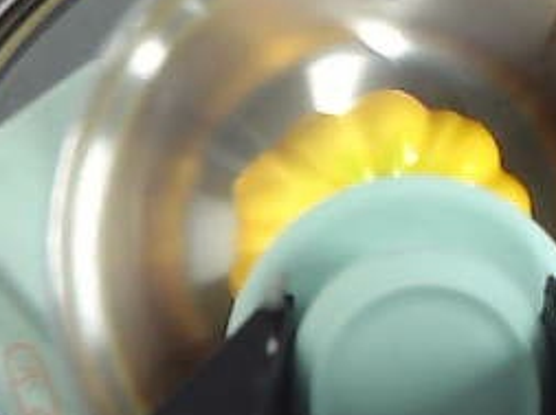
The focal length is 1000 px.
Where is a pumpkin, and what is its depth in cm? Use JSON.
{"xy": [361, 154], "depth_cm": 18.4}
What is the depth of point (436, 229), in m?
0.12
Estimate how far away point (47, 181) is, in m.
0.16
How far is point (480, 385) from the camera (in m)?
0.10
